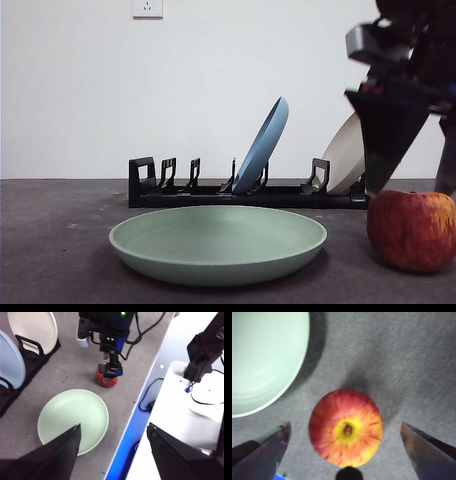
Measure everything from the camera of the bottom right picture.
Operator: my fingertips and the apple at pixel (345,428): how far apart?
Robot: about 0.003 m
